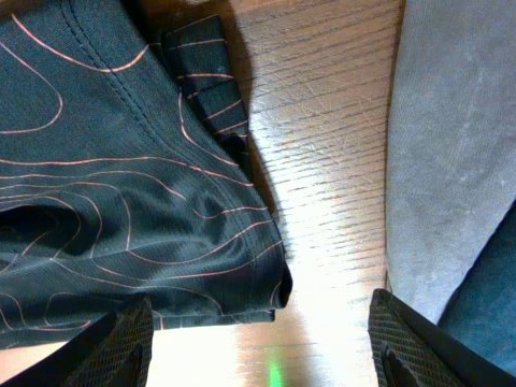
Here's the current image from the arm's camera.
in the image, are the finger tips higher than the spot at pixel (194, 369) Yes.
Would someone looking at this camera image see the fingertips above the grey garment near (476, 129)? No.
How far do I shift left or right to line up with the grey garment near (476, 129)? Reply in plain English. The off-center distance of the grey garment near (476, 129) from the gripper centerline is 3.3 inches right.
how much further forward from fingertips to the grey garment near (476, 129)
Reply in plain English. Depth-wise, along the approach, the grey garment near (476, 129) lies in front of the fingers by 2.3 inches.
